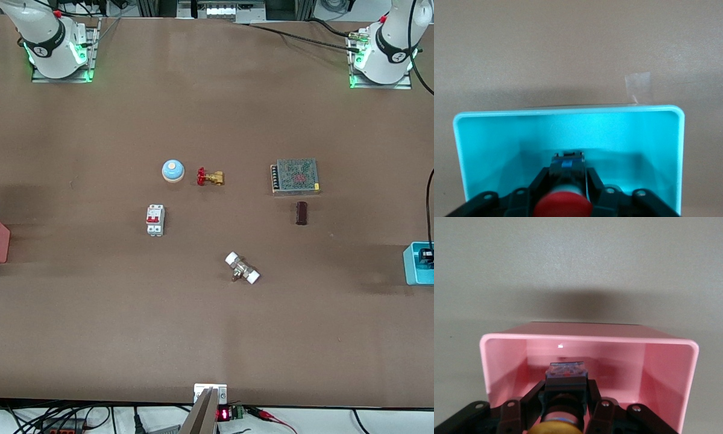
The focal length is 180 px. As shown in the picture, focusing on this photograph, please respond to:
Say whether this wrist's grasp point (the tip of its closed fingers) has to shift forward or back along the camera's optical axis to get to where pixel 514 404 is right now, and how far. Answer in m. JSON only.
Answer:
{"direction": "back", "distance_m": 0.055}

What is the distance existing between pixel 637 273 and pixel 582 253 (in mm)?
57

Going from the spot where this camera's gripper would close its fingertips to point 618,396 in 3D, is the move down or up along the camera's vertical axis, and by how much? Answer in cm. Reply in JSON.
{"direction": "down", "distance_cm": 2.2}

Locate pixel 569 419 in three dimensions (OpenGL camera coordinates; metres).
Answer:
(-0.006, -0.054, -0.102)

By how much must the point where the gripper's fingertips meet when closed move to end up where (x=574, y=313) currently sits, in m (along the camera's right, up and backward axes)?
(0.005, 0.072, -0.018)

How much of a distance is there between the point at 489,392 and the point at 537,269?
0.12m

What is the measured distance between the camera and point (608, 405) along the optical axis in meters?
0.11

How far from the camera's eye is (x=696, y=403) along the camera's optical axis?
8.09 inches

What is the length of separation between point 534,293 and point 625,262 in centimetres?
9.6

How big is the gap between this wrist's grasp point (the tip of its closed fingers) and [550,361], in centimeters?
4.1

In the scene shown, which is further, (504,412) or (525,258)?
(525,258)

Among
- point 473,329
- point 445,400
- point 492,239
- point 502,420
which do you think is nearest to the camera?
point 502,420

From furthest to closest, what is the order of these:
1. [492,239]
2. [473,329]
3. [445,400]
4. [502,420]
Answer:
[445,400] > [473,329] > [492,239] > [502,420]

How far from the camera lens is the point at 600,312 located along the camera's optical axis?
7.12 inches

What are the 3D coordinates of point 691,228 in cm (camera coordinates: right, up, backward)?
(10.4, 9.1, -16.2)

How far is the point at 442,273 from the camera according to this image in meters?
0.17

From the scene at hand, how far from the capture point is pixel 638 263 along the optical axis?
0.17 meters

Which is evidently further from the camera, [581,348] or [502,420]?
[581,348]

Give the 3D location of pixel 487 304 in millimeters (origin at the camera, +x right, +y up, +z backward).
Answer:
(-95, 22, -180)

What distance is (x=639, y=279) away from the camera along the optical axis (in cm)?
17.3

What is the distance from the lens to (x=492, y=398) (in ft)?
0.41

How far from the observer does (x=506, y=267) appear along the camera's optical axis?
171 mm

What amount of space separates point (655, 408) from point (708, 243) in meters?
0.17

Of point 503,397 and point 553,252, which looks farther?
point 553,252

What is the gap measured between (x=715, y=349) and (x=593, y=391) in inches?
5.98

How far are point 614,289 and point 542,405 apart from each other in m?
0.12

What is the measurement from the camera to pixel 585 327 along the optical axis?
0.15m
